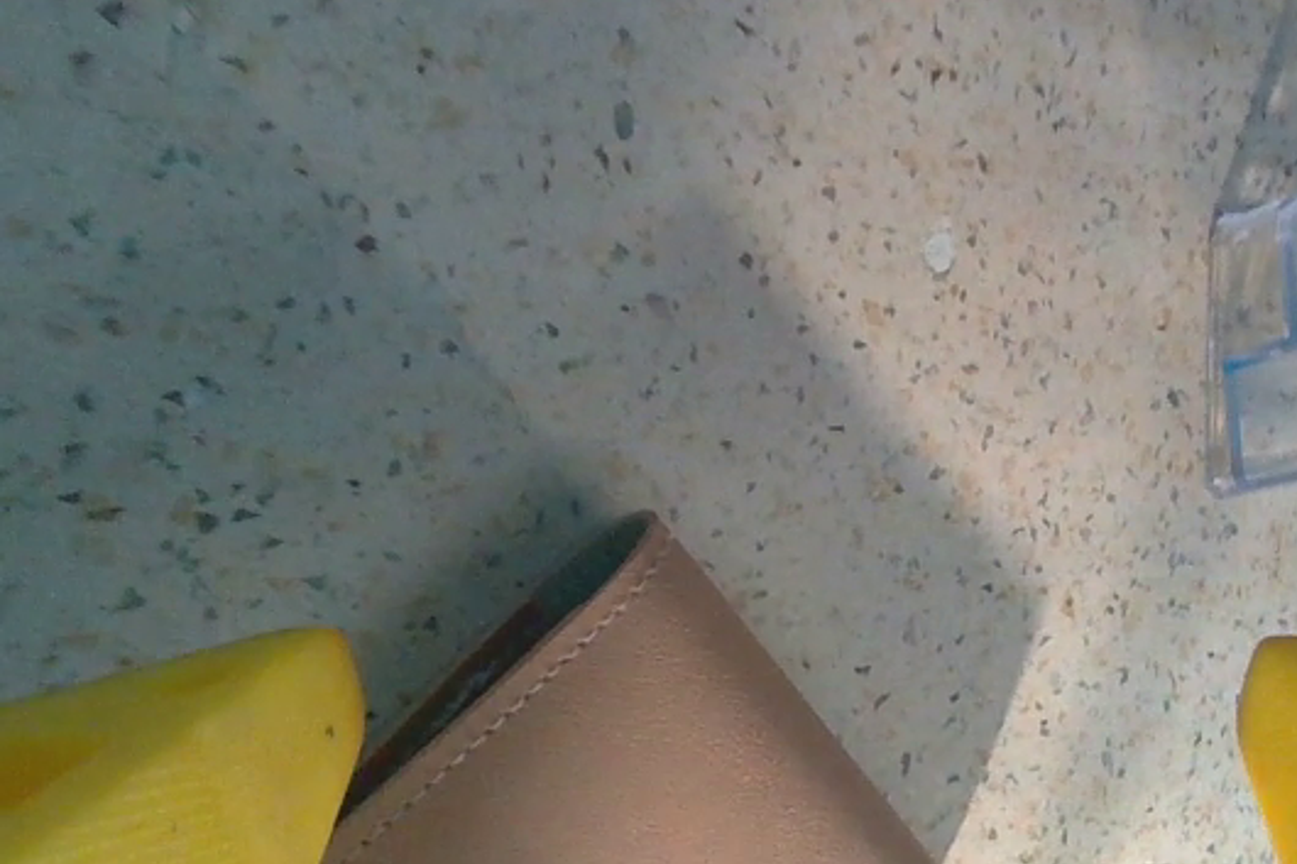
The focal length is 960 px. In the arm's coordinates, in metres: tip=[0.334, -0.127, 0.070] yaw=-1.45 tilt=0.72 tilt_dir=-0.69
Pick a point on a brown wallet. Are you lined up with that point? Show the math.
Brown wallet: pixel (644, 774)
Spot straight below the gripper: (636, 589)
Offset right in the picture ≈ 0.002 m
Offset up in the picture ≈ -0.025 m
Picture right, in the arm's axes = (cos(yaw), sin(yaw)) = (cos(-1.45), sin(-1.45)) = (0.121, -0.993)
Picture up, in the arm's axes = (-sin(yaw), cos(yaw)) = (0.993, 0.121)
Move = offset right × picture right + offset up × picture up = 0.002 × (0.121, -0.993) + (-0.025) × (0.993, 0.121) = (-0.025, -0.005) m
Goal = tip + move = (0.334, -0.127) + (-0.025, -0.005) = (0.309, -0.132) m
Distance to move = √((-0.025)² + (-0.005)²) = 0.025 m
Lined up (within 0.02 m)? 0.025 ≥ 0.02, so no
